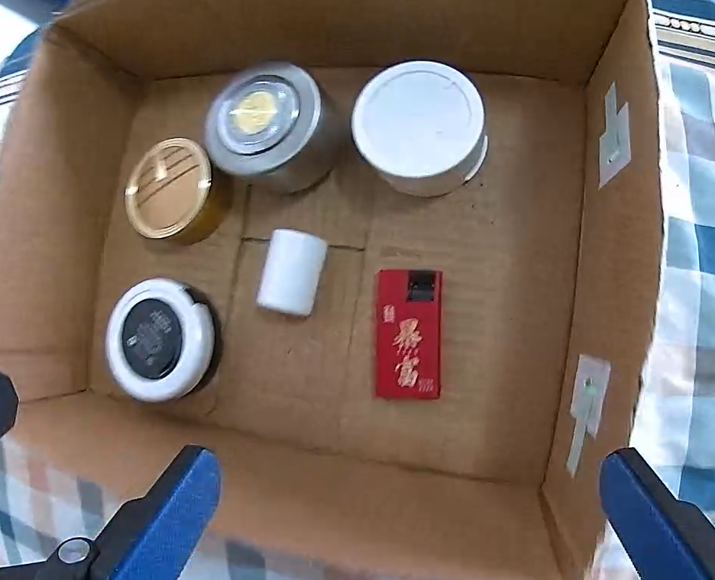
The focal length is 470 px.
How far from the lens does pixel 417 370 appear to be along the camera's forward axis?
0.778 feet

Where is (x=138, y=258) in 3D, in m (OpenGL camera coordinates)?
(-0.151, 0.024, -0.299)

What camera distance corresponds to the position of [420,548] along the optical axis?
6.30 inches

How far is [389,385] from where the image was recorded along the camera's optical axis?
0.240 metres

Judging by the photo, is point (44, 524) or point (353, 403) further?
point (44, 524)

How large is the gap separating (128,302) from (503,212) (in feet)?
0.737

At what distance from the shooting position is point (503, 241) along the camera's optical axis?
24.3 cm

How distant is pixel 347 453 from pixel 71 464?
152 millimetres

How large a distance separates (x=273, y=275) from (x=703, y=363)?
0.248 m

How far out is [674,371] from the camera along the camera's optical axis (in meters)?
0.217

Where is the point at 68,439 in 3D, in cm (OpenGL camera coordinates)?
(-16.0, -7.7, -21.2)

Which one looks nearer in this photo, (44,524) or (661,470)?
(661,470)

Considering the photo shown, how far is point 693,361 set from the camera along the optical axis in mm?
215

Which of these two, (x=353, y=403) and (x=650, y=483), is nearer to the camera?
(x=650, y=483)

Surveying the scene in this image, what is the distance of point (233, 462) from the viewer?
0.225 metres

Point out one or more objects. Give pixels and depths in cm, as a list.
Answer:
- white-lidded tin [419,124]: 21.6 cm
- open cardboard box [59,126]: 24.8 cm
- small white cylinder [291,272]: 24.5 cm
- red flat box [407,334]: 23.9 cm
- gold-lidded tin [169,188]: 26.2 cm
- black-and-white round jar [159,336]: 25.6 cm

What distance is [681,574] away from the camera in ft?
0.184

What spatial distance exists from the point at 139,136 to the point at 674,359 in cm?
38.2
